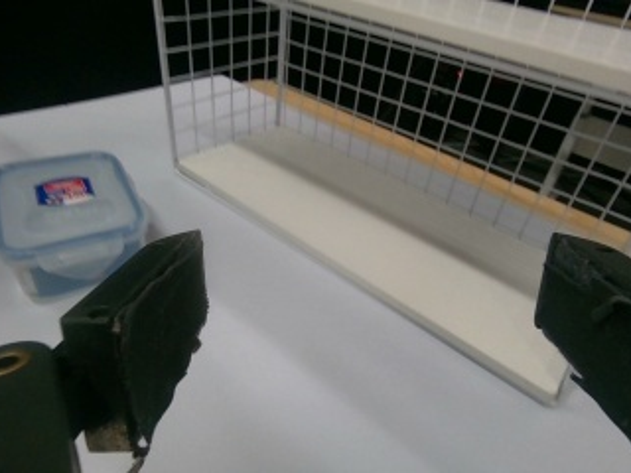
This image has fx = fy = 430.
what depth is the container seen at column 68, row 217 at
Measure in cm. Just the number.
29.7
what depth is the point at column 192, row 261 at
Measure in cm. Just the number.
8.6
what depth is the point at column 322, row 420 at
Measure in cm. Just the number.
25.1
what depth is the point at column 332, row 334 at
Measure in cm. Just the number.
30.3
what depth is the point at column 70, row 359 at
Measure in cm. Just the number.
6.5
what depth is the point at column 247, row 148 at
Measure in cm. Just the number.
48.6
